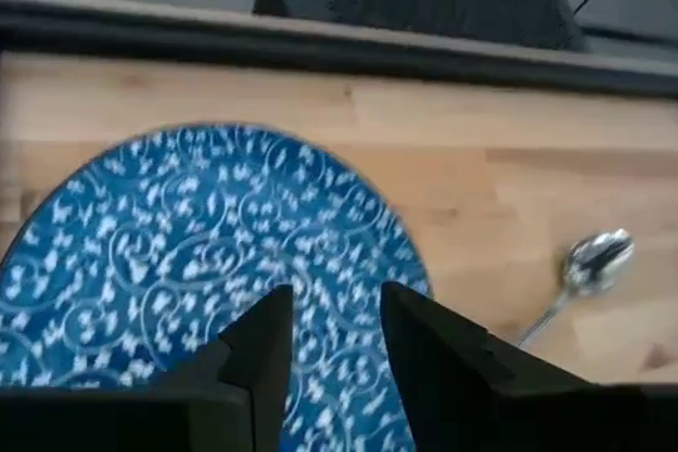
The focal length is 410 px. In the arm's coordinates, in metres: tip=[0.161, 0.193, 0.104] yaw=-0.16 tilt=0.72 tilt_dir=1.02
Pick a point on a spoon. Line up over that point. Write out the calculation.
Spoon: pixel (597, 261)
Where the gripper would land: (248, 330)
Gap right in the picture ≈ 0.252 m
Gap up in the picture ≈ 0.052 m
Picture right, in the arm's axes = (cos(yaw), sin(yaw)) = (cos(-0.16), sin(-0.16)) = (0.987, -0.159)
Picture up, in the arm's axes = (-sin(yaw), cos(yaw)) = (0.159, 0.987)
Move = gap right × picture right + gap up × picture up = 0.252 × (0.987, -0.159) + 0.052 × (0.159, 0.987) = (0.257, 0.011) m
New position = tip + move = (0.161, 0.193) + (0.257, 0.011) = (0.418, 0.204) m
Distance to move = √(0.257² + 0.011²) = 0.257 m
Lined up to begin with (within 0.02 m)? 0.257 ≥ 0.02, so no
